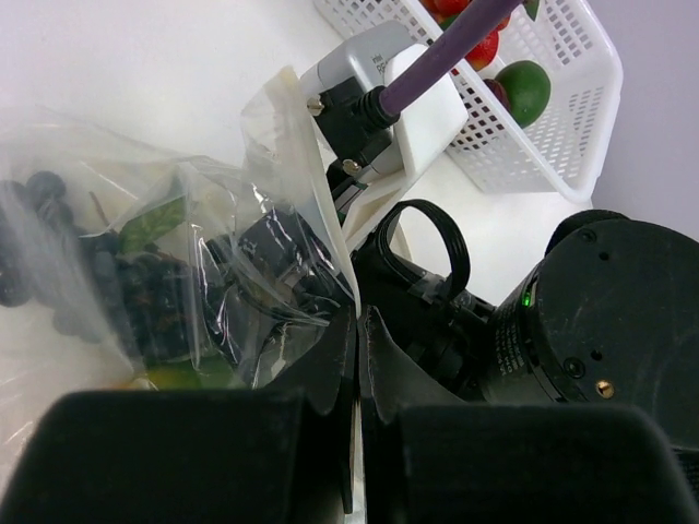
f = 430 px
Input: the depth at the surface at (133, 150)?
Output: 11.2 inches
Input: What's the depth to the plastic bag at (130, 218)?
Output: 10.0 inches
Input: How far is the green leaf at (153, 224) from me, looking through this camera?
Output: 10.0 inches
Input: between the surface at (154, 183) and the surface at (163, 376) which is further from camera
Output: the surface at (154, 183)
